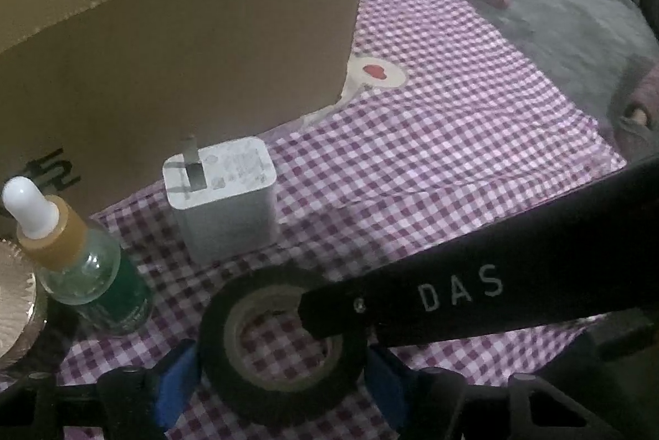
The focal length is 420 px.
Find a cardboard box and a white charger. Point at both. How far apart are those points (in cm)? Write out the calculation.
Cardboard box: at (115, 81), depth ~ 13.9 cm
White charger: at (223, 203), depth ~ 14.7 cm
Gap in the image plane ~ 6.3 cm
Depth gap = 14.7 - 13.9 = 0.8 cm
Distance = sqrt(gap in the image plane**2 + depth gap**2) = sqrt(6.3**2 + 0.8**2) = 6.4 cm
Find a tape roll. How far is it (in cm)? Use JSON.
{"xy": [282, 359], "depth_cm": 15.9}
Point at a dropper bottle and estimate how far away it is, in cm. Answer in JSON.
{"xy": [82, 264], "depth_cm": 12.0}
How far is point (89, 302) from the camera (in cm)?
12.8
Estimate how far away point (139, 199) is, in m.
0.197
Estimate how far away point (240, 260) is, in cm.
18.3
